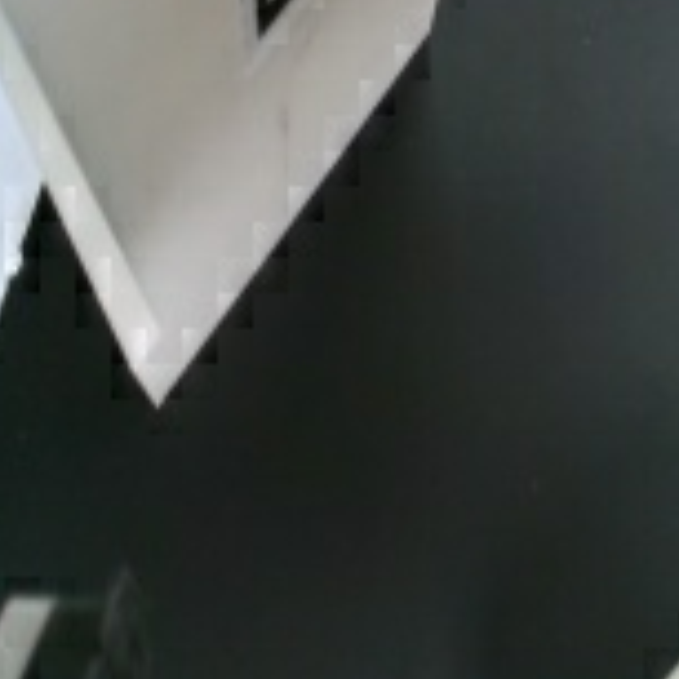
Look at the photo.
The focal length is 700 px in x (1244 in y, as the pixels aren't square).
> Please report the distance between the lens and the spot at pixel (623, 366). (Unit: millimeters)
195 millimeters
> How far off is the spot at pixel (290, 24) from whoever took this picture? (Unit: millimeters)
135 millimeters
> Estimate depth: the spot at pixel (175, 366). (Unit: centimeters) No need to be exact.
18 centimeters
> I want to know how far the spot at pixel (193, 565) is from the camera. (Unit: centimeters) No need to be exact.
18 centimeters
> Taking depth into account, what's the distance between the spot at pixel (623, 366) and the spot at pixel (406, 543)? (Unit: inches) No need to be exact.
3 inches
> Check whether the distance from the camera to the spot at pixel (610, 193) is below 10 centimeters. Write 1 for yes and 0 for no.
0
